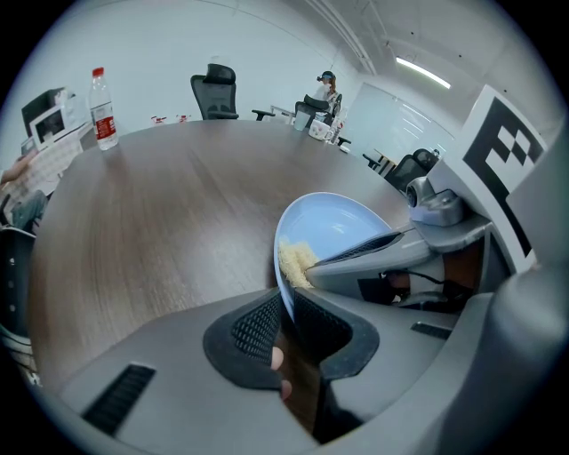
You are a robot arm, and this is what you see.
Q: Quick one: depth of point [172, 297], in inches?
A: 3.6 inches
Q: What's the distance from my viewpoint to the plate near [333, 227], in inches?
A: 8.4 inches
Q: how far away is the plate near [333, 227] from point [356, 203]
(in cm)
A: 7.3 centimeters
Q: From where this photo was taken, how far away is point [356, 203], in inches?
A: 9.3 inches
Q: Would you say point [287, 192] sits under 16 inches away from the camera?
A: Yes
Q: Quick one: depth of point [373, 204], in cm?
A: 34.9 centimeters
